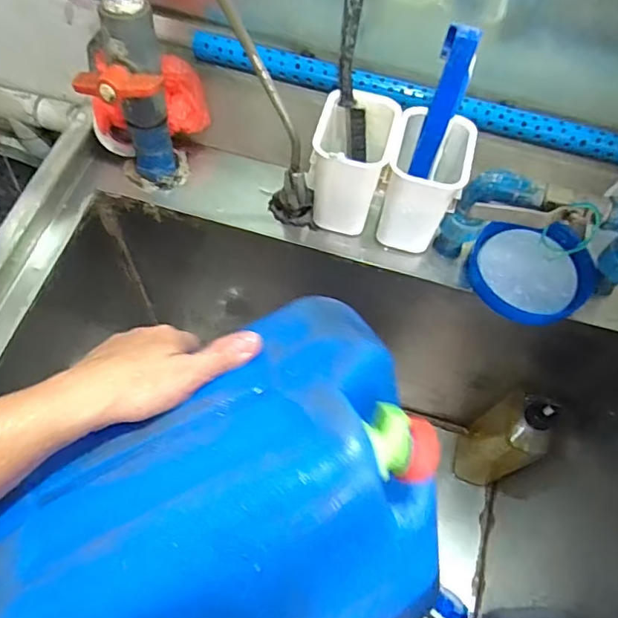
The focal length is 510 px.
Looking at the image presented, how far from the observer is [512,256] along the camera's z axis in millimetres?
561

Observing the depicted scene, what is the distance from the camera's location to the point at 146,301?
0.80 m

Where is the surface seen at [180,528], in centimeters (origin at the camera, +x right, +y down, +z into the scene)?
(-7.1, 12.2, 27.3)

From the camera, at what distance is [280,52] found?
57.1 cm

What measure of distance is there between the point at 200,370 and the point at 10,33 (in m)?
0.63

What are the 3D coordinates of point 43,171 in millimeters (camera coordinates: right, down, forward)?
(-284, -145, 560)

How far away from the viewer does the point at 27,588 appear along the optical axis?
0.871 ft

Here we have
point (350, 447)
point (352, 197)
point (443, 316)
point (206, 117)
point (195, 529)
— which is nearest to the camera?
point (195, 529)

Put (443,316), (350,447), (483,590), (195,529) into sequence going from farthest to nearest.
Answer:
1. (443,316)
2. (483,590)
3. (350,447)
4. (195,529)

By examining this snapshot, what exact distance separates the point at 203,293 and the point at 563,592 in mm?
797

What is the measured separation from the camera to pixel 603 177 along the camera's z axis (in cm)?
55.6

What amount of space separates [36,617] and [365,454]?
202 millimetres

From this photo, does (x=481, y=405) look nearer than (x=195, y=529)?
No

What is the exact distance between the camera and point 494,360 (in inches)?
33.33

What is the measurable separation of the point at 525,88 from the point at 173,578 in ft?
1.97

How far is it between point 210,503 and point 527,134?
48.7cm

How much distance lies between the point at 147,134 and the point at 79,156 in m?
0.09

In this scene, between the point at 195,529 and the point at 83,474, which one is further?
the point at 83,474

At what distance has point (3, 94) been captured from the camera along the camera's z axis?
75.0cm

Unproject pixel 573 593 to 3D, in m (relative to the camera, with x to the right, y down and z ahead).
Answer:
(0.381, 0.411, 0.715)

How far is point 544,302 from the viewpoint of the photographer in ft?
1.78

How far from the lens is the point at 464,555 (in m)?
0.80

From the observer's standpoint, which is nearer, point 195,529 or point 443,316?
point 195,529
